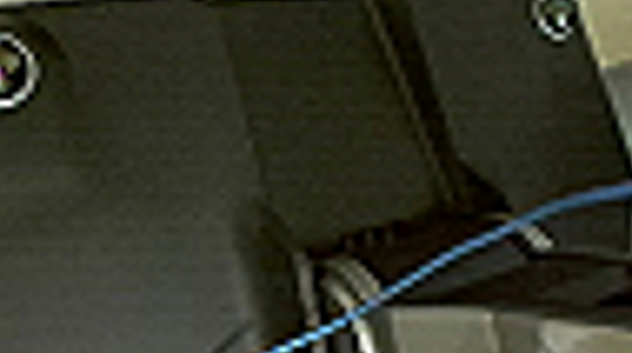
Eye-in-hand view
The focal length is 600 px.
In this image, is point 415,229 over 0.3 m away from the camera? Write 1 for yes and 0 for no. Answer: 1
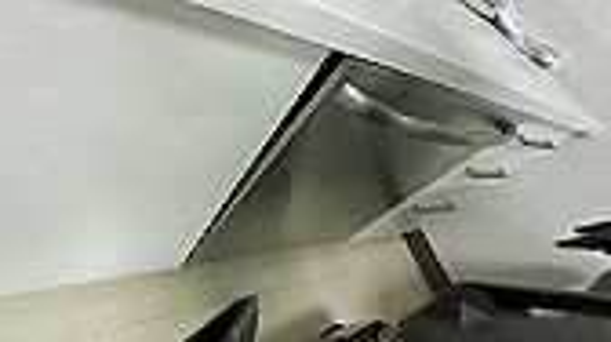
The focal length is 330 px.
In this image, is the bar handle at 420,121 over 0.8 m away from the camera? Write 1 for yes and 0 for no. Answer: 0
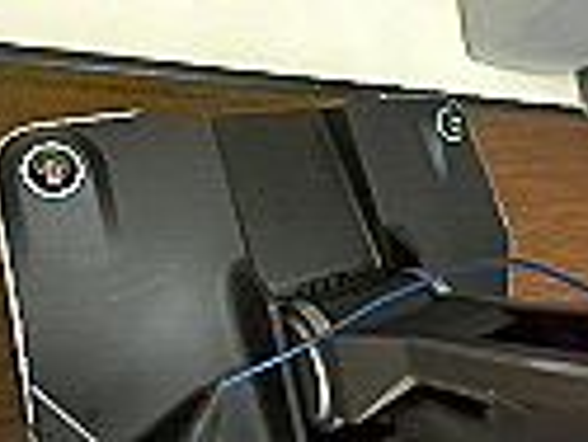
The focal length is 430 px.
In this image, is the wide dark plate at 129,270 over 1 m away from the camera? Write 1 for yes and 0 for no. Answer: 0
